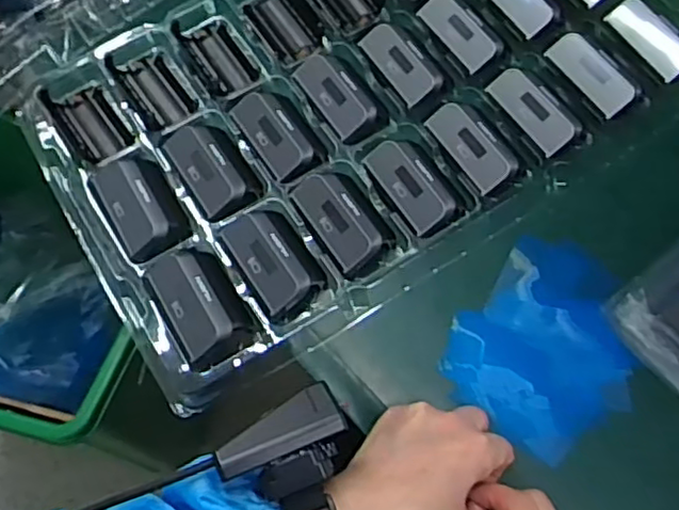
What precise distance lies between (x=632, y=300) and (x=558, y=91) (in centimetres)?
17.8

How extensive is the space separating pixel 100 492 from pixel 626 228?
38.14 inches

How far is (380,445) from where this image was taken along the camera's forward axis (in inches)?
15.28

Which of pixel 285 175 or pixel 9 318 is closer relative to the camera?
pixel 285 175

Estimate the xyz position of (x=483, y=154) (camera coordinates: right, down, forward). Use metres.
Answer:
(0.104, -0.073, 0.499)

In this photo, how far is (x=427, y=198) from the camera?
0.486 meters

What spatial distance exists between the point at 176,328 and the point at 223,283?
0.044 meters

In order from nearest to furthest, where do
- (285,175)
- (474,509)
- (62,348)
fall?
1. (474,509)
2. (285,175)
3. (62,348)

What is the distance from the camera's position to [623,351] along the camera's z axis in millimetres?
459

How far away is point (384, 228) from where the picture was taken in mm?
496

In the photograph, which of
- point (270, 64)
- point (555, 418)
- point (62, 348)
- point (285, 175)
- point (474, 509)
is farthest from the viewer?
point (62, 348)

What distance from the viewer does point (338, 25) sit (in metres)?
0.569

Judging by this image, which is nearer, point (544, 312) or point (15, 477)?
point (544, 312)

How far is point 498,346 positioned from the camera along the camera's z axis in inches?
18.78

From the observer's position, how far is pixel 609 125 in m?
0.526

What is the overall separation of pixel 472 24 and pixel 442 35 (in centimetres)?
2.5

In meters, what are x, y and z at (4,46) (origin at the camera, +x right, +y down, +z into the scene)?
(-0.267, -0.166, 0.550)

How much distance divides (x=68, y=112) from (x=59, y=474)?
0.809 m

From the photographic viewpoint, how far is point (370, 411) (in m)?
0.454

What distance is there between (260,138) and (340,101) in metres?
0.067

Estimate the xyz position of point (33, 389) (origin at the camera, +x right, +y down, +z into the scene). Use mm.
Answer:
(-363, 160, 819)

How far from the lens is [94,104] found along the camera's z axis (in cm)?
54.8
